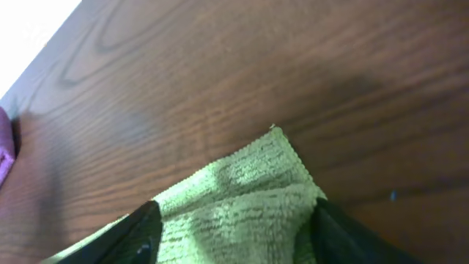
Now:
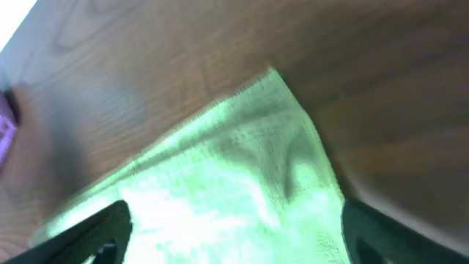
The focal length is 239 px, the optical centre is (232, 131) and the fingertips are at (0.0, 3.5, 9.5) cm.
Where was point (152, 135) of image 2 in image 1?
[137, 196]
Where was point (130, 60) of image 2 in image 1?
[128, 103]
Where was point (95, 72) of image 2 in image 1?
[93, 111]
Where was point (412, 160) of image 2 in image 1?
out of view
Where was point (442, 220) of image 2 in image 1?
out of view
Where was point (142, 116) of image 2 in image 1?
[132, 170]
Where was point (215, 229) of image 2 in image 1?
out of view
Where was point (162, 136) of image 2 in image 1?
[146, 199]
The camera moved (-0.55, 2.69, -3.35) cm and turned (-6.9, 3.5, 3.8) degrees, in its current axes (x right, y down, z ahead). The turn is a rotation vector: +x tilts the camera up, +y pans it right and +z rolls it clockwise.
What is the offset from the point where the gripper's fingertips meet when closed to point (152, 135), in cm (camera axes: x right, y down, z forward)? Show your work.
In image 1: (137, 196)
Lens distortion: small
Corrected for the turn = (137, 196) rotated by (6.9, -3.5, -3.8) degrees = (126, 174)
Parallax in y = 174 - 135 = 39 px
Pixels from centre = 174 - 131 = 43 px
Depth = (focal length × move down - pixels from centre × move ahead) / parallax = (239 × 2.69 - 43 × (-3.35)) / 39 = (642.91 - (-144.05)) / 39 = 786.96 / 39 = 20.2 cm
Right of the camera = (x - centre x) × depth / focal length = (152 - 232) × 20.2 / 239 = -6.8 cm
Down from the camera = (y - centre y) × depth / focal length = (135 - 131) × 20.2 / 239 = 0.3 cm
Offset = (right, down, depth) - fingertips = (-6.8, 0.3, 20.2) - (0.0, 3.5, 9.5) = (-6.8, -3.2, 10.7) cm
Between the fingers? no
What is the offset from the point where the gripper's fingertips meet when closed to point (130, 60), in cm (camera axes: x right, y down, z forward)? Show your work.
In image 1: (128, 103)
Lens distortion: small
Corrected for the turn = (128, 103) rotated by (6.9, -3.5, -3.8) degrees = (105, 80)
Parallax in x = 105 - 130 = -25 px
Pixels from centre = 105 - 232 = -127 px
Depth = (focal length × move right - pixels from centre × move ahead) / parallax = (239 × (-0.55) - (-127) × (-3.35)) / (-25) = (-131.45 - 425.45) / (-25) = -556.9 / (-25) = 22.3 cm
Right of the camera = (x - centre x) × depth / focal length = (130 - 232) × 22.3 / 239 = -9.5 cm
Down from the camera = (y - centre y) × depth / focal length = (60 - 131) × 22.3 / 239 = -6.6 cm
Offset = (right, down, depth) - fingertips = (-9.5, -6.6, 22.3) - (0.0, 3.5, 9.5) = (-9.5, -10.1, 12.8) cm
Between the fingers? no
